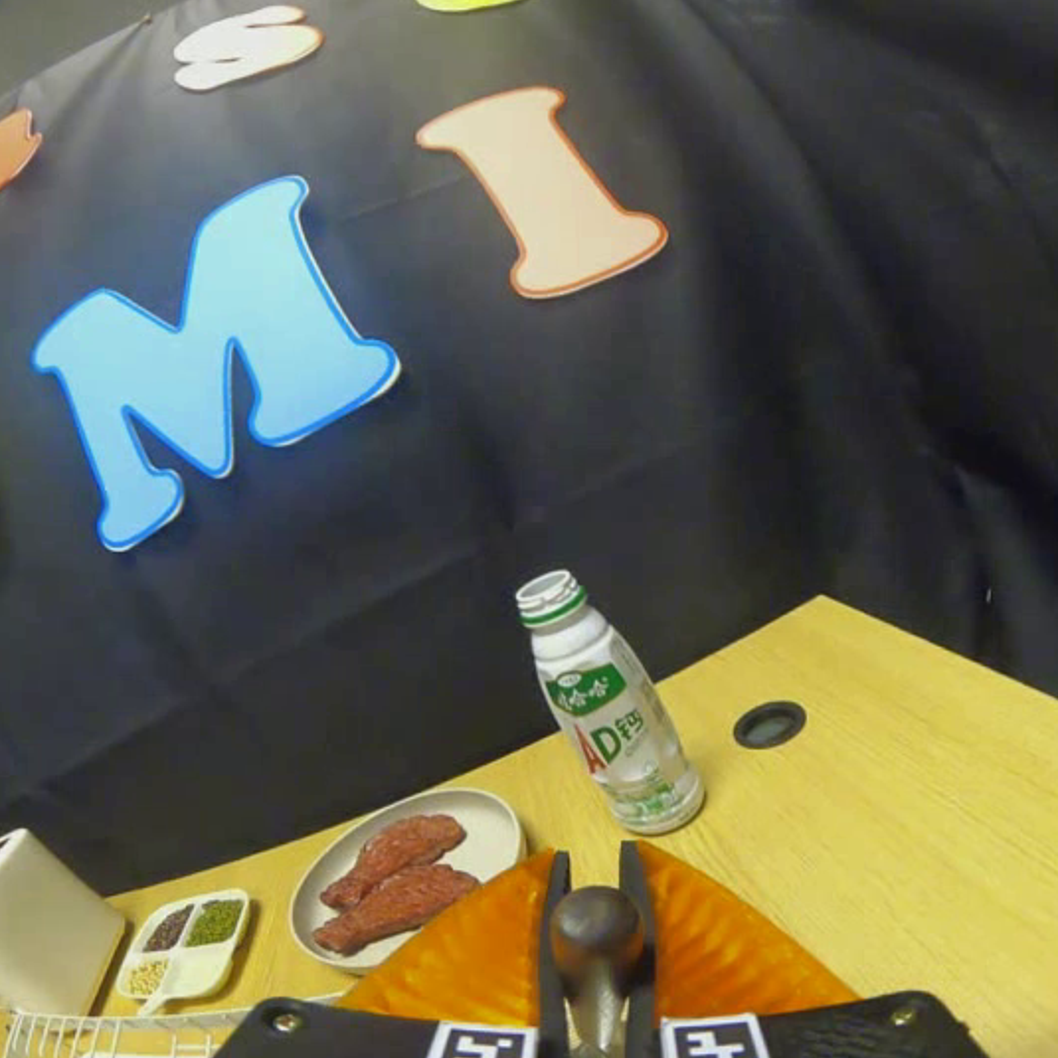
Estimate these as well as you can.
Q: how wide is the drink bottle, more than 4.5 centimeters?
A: yes
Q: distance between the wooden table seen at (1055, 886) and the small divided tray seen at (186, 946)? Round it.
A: 63 centimeters
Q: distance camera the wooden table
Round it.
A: 21 centimeters
